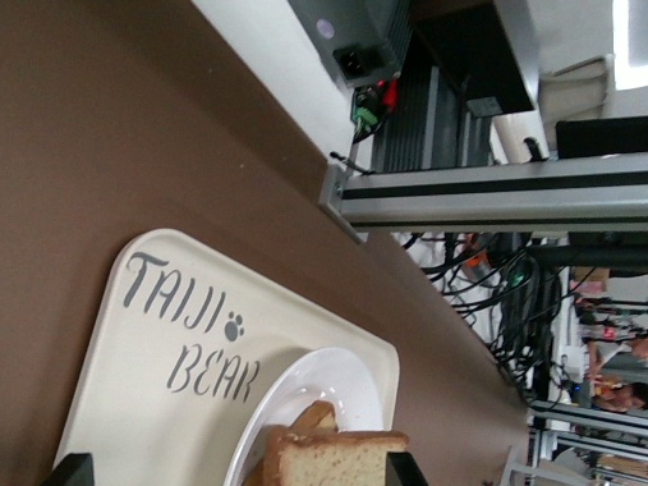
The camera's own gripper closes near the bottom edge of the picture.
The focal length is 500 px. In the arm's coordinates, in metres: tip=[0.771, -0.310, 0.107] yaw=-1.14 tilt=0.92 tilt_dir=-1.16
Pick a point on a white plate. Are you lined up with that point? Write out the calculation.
White plate: at (332, 375)
Going straight down, the gripper lands at: (58, 396)
Gap right in the image ≈ 0.214 m
Gap up in the image ≈ -0.040 m, after correcting for the viewing angle (in raw pixels, the point is above the landing spot)
Image right, in the arm's axes = (cos(yaw), sin(yaw)) = (cos(-1.14), sin(-1.14)) = (0.418, -0.909)
Image up, in the arm's axes = (-sin(yaw), cos(yaw)) = (0.909, 0.418)
Move = gap right * image right + gap up * image up = 0.214 * (0.418, -0.909) + (-0.040) * (0.909, 0.418) = (0.053, -0.211) m
New position = tip + move = (0.771, -0.310) + (0.053, -0.211) = (0.824, -0.521) m
Length of the move = sqrt(0.053^2 + (-0.211)^2) = 0.218 m
Lined up (within 0.02 m)? 0.218 >= 0.02, so no
